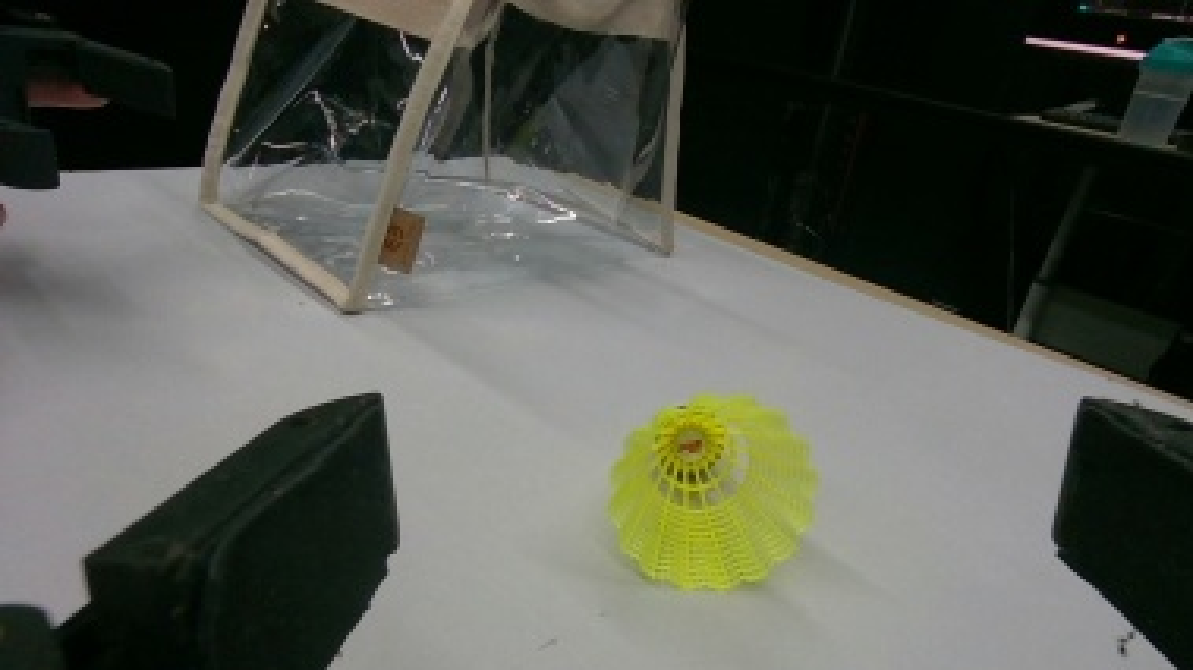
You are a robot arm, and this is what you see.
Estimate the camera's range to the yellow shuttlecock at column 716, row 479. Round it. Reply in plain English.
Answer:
Measured from the camera, the yellow shuttlecock at column 716, row 479 is 25 centimetres away.
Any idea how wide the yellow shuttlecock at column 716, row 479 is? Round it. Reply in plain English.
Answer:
The width across the yellow shuttlecock at column 716, row 479 works out to 7 centimetres.
